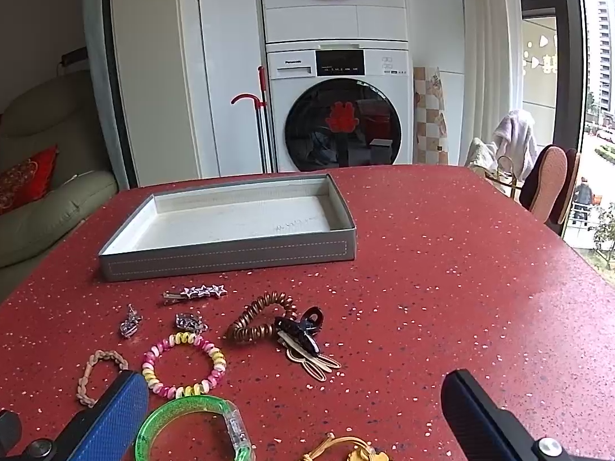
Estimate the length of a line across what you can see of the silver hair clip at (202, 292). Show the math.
Actual size ≈ 6.3 cm
Edge pixels: (163, 297), (226, 290)
Size in the image = √((226 - 163)² + (297 - 290)²) = 63 px
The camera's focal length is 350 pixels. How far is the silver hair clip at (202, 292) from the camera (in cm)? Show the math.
Distance from the camera = focal length · actual size / size in the image = 350 · 6.3 / 63 = 35.0 cm
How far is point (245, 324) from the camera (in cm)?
28.6
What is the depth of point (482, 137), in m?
1.153
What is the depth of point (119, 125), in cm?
110.8
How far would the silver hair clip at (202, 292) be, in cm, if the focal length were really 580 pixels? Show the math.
Distance from the camera = focal length · actual size / size in the image = 580 · 6.3 / 63 = 58.0 cm
